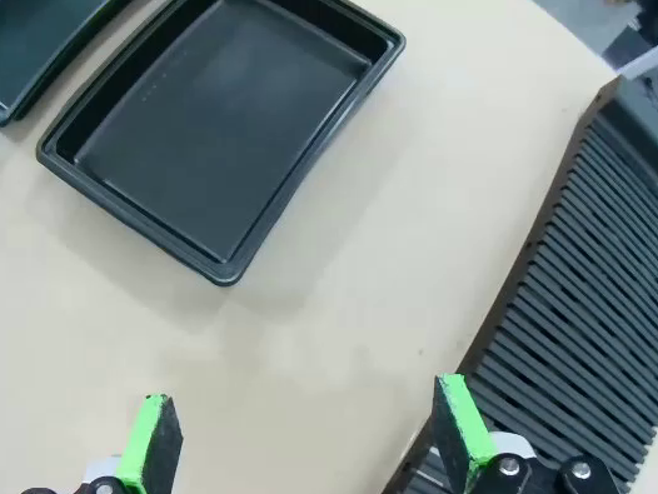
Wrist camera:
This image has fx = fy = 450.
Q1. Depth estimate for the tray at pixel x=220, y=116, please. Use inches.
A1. 10.1

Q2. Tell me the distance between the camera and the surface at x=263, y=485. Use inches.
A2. 8.8

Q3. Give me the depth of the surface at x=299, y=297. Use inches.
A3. 9.8

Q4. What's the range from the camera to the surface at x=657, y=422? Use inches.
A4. 10.3

